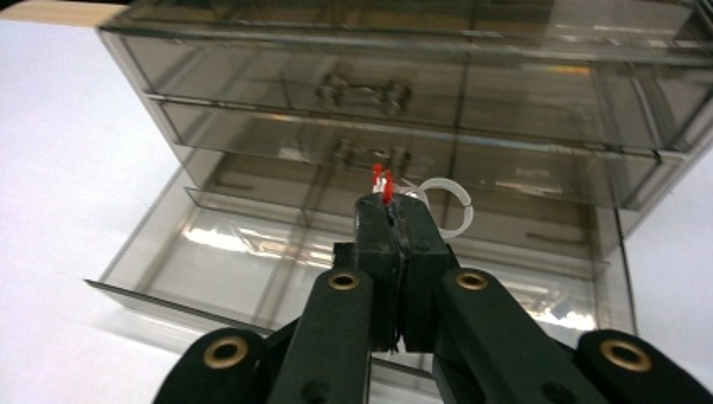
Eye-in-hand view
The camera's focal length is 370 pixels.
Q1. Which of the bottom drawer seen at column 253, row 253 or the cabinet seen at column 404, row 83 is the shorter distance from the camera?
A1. The cabinet is closest.

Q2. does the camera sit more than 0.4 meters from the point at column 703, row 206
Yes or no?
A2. no

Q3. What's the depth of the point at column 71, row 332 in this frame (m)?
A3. 0.179 meters.

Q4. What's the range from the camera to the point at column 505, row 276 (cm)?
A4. The depth is 17.5 centimeters.

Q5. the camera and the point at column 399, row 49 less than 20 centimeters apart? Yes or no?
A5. yes

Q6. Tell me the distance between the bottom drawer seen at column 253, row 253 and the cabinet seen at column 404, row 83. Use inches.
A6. My estimate is 4.7 inches.

